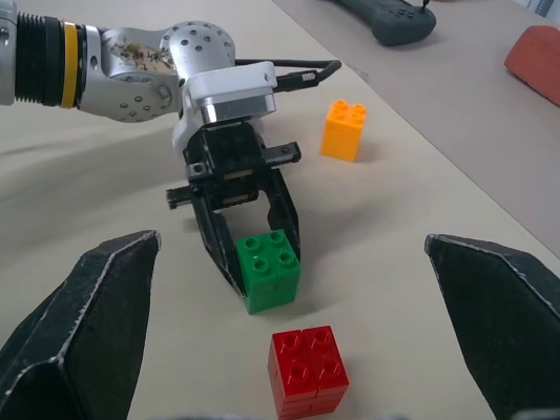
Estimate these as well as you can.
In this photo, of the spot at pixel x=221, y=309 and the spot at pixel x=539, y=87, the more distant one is the spot at pixel x=539, y=87.
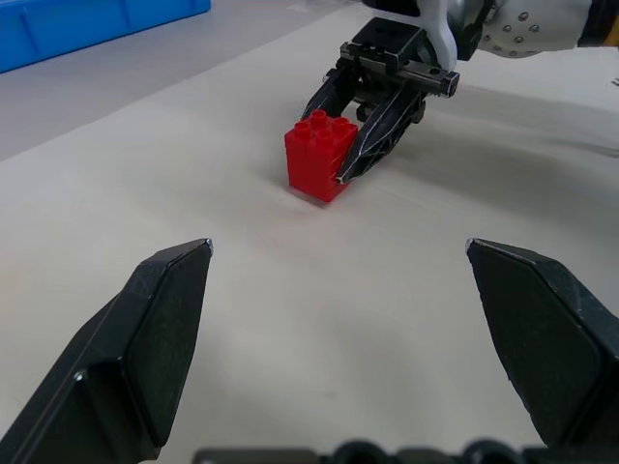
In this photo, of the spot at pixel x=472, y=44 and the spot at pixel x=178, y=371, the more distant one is the spot at pixel x=472, y=44.
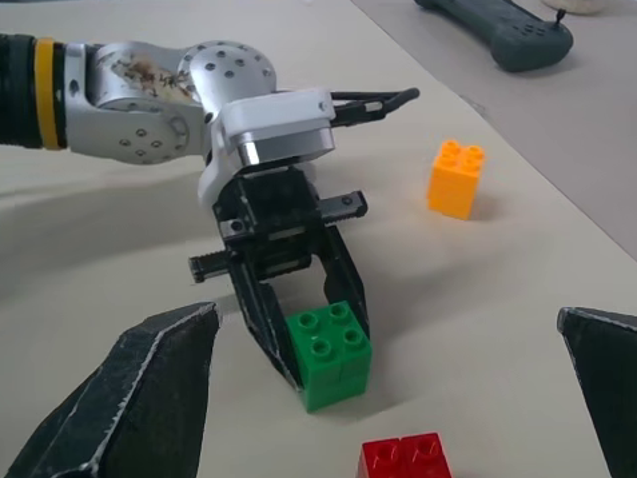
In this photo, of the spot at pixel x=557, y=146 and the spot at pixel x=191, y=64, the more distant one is the spot at pixel x=557, y=146.
